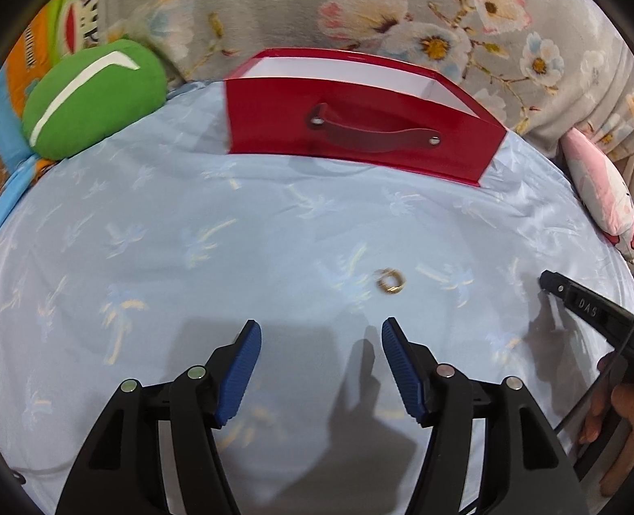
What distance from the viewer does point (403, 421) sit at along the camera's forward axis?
103mm

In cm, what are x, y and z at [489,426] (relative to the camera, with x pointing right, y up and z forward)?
(5.7, -5.6, 5.4)

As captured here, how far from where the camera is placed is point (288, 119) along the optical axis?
8.81 inches

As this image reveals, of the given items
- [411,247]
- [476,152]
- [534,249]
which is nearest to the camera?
[411,247]

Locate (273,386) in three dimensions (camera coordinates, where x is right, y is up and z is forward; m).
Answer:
(-0.022, -0.064, 0.112)

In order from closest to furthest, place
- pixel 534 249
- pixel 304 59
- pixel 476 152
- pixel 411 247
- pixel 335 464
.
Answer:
pixel 335 464 → pixel 411 247 → pixel 534 249 → pixel 476 152 → pixel 304 59

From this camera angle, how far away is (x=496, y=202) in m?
0.253

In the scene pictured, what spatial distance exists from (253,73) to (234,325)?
1.103ft

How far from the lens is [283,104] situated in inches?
8.27

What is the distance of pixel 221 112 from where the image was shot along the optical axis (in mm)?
328

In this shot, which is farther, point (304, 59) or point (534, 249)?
point (304, 59)

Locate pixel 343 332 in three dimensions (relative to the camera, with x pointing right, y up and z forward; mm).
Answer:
(15, -42, 135)

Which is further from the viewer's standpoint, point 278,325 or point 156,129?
point 156,129

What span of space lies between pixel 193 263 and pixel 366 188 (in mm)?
166

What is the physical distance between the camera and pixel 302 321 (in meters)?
0.137

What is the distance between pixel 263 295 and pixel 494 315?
0.166m

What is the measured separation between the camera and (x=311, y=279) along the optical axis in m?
0.157

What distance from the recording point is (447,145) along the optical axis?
0.238m

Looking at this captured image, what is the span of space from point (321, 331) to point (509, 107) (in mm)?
737

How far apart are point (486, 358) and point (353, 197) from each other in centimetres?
16.9

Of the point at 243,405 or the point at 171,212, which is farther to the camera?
the point at 171,212

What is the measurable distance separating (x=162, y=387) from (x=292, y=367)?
0.067 meters

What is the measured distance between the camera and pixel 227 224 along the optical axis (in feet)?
0.595
